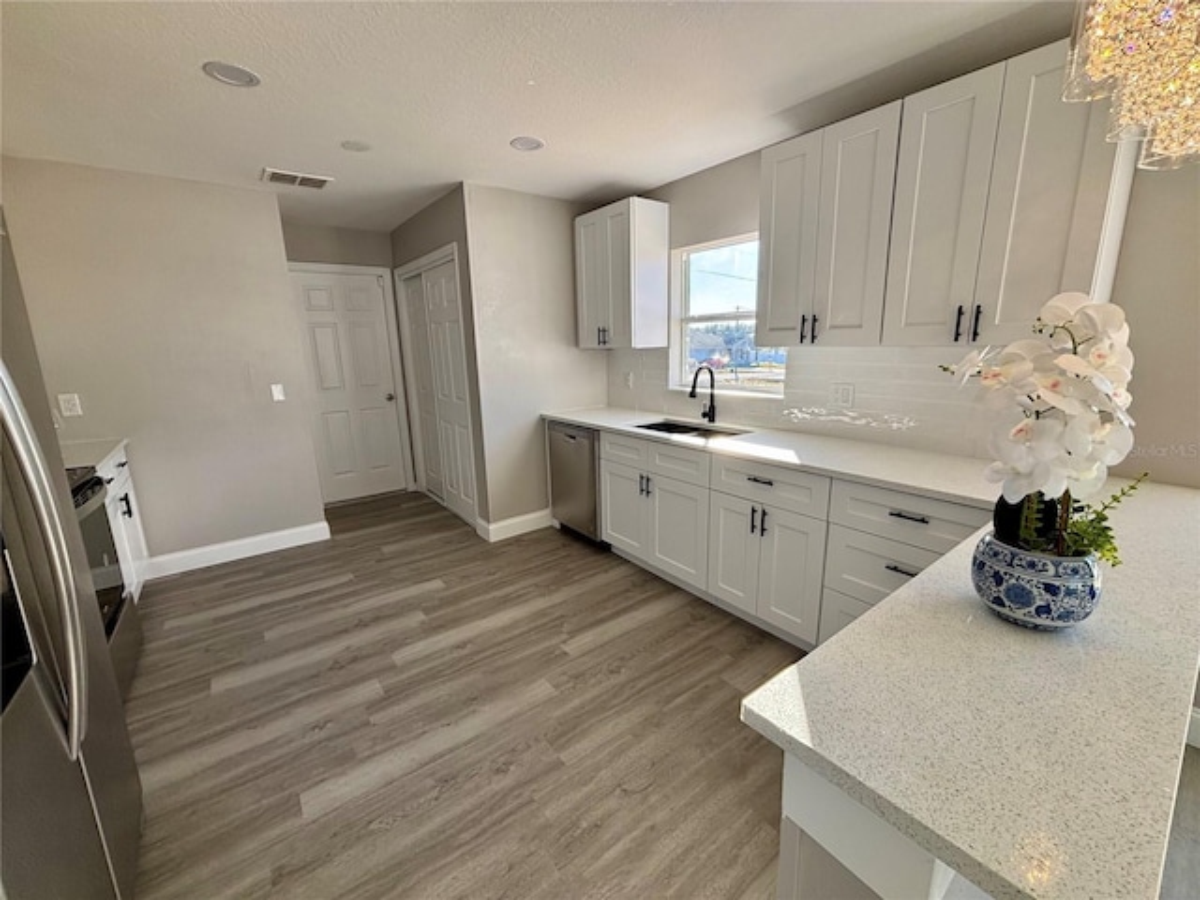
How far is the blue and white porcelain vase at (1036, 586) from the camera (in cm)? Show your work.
Edges: (970, 569), (1099, 602)
Real span ~ 24.2 cm
Span in the image = sqrt((1099 - 970)**2 + (602 - 569)**2) = 133 px
Focal length ~ 500 px
Distance = focal length * real span / span in the image = 500 * 24.2 / 133 = 91.0 cm
